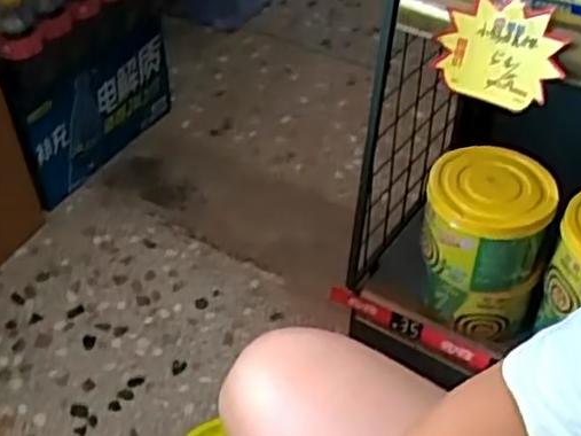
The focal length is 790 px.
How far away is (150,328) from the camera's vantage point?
115.8 cm

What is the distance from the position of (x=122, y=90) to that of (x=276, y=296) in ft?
1.551

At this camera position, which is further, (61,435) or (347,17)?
(347,17)

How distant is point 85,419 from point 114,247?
0.318m

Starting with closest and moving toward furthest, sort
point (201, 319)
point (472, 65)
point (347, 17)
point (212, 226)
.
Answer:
point (472, 65)
point (201, 319)
point (212, 226)
point (347, 17)

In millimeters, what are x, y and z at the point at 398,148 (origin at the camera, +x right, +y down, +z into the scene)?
(134, -86, 985)

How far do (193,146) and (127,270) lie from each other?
0.320 m

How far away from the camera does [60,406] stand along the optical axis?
1.067 meters

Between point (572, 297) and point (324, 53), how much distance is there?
3.508ft

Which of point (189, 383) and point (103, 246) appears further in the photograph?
point (103, 246)

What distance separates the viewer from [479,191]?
34.18 inches

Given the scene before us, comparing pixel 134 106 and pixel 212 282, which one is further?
pixel 134 106

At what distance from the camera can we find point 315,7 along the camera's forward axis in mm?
2099

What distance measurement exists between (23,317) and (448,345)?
24.47 inches

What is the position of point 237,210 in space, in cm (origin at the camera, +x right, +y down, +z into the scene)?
(-9.2, -1.3, 136.7)

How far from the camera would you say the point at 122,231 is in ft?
4.235

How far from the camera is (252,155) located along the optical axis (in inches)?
57.43

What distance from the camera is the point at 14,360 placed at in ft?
3.650

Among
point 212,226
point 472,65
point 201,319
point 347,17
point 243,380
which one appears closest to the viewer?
point 243,380

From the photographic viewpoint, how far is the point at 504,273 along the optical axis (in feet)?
2.841

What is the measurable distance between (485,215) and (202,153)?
0.735 metres

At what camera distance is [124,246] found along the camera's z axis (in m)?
1.272

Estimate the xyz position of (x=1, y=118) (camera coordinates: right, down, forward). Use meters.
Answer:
(-0.414, -0.142, 1.123)
